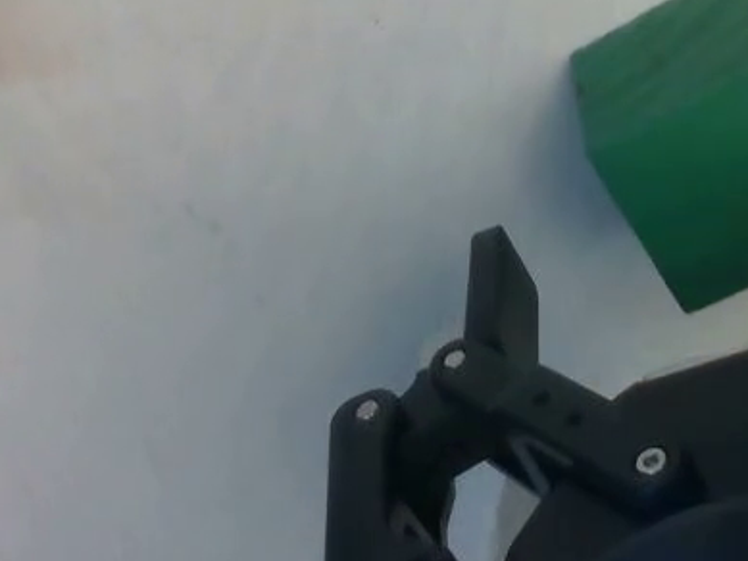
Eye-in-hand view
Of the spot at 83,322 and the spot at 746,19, the spot at 746,19 is higher.
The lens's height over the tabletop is 26 centimetres.
